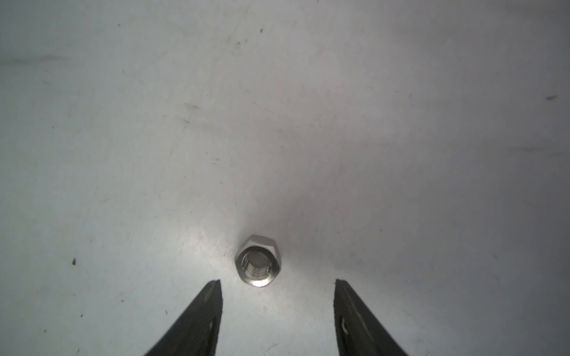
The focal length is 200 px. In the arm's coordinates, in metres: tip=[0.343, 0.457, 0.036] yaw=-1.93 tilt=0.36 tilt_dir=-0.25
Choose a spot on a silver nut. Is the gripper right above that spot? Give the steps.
Silver nut: at (257, 262)
Where the gripper would land: (282, 276)
Error right in the picture: about -0.013 m
Error up in the picture: about 0.008 m
Picture right, in the arm's axes = (cos(yaw), sin(yaw)) = (cos(-1.93), sin(-1.93)) = (-0.352, -0.936)
Picture up, in the arm's axes = (-sin(yaw), cos(yaw)) = (0.936, -0.352)
Move = error right * picture right + error up * picture up = -0.013 * (-0.352, -0.936) + 0.008 * (0.936, -0.352) = (0.012, 0.009) m
Target = tip + move = (0.343, 0.457) + (0.012, 0.009) = (0.355, 0.466) m
Distance to move = sqrt(0.012^2 + 0.009^2) = 0.015 m
Lined up (within 0.02 m)? 0.015 < 0.02, so yes
